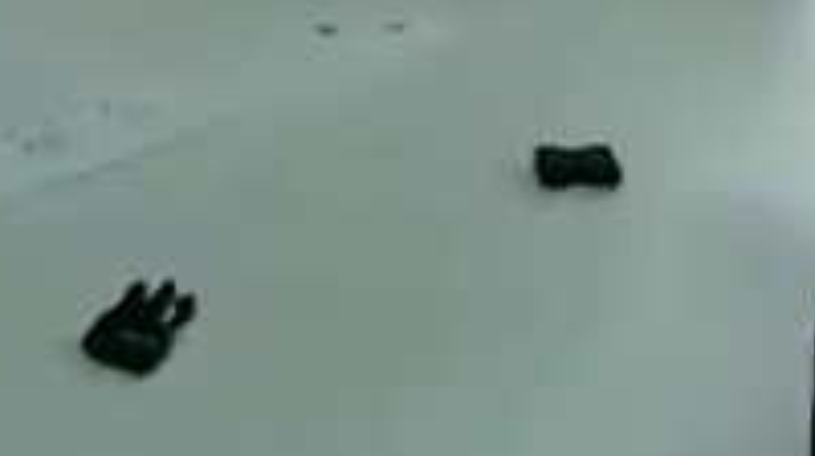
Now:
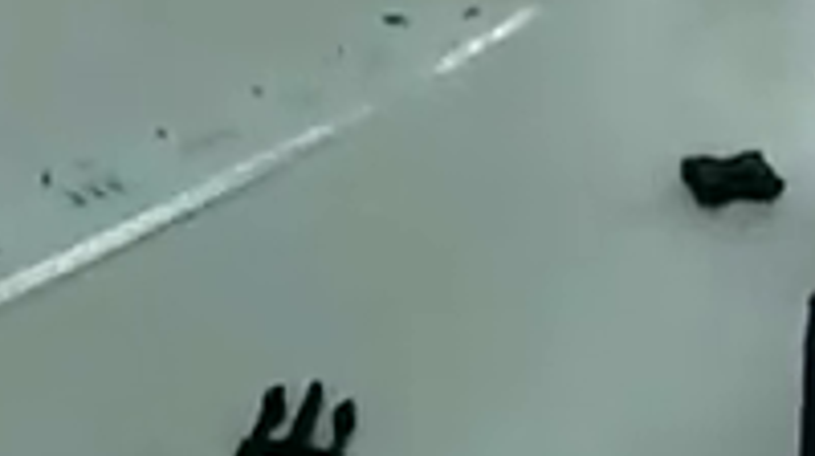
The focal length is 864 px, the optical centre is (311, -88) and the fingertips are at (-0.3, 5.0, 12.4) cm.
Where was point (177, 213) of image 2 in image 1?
[106, 162]
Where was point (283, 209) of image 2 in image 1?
[211, 171]
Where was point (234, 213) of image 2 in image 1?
[151, 164]
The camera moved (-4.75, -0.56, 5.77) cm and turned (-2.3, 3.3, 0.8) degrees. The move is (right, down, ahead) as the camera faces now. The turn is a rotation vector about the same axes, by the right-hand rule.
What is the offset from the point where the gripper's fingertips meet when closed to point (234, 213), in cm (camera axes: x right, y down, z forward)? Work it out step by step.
Match in image 1: (151, 164)
Lens distortion: small
With the camera's turn undone = (151, 164) rotated by (2.3, -3.3, -0.8) degrees = (104, 132)
Disparity in x = 104 - 234 = -130 px
Pixels from centre = 104 - 311 = -207 px
Depth = (focal length · move right - pixels from centre · move ahead) / disparity = (864 · (-4.75) - (-207) · 5.77) / (-130) = (-4104 - (-1194.39)) / (-130) = -2909.61 / (-130) = 22.4 cm
Right of the camera ≈ -2.1 cm
Down from the camera ≈ 8.2 cm
Offset = (right, down, depth) - fingertips = (-2.1, 8.2, 22.4) - (-0.3, 5.0, 12.4) = (-1.8, 3.2, 10.0) cm
Is that point where the fingertips would close? no
